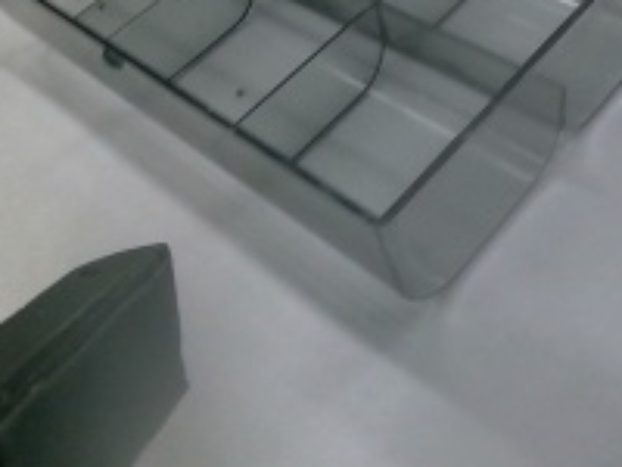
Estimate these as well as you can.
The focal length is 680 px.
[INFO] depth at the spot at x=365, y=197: 0.18 m
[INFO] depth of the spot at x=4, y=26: 0.27 m
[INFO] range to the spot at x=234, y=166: 0.18 m
